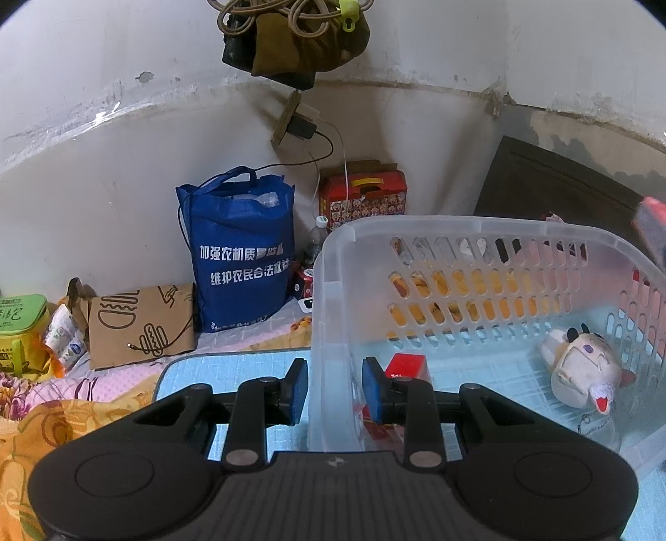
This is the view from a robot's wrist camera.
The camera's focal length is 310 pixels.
Of the two, the paper bag seen at (141, 325) and the pale blue mat seen at (233, 371), the one nearest the camera is the pale blue mat.
Of the blue bag seen at (241, 254) and point (413, 426), the one nearer the lens is point (413, 426).
The picture puts the basket seen at (333, 316) at a depth of 13 cm.
The red carton seen at (362, 194) appears at a camera distance of 81 cm.
Compared with point (175, 100), point (296, 117) is farther from the lens by 12 cm.
Depth comparison of point (172, 240) and point (110, 112): the farther is point (172, 240).
Looking through the camera, point (200, 174) is about 64 cm away.
Along the camera's viewing axis, point (378, 239) is 19 cm out.
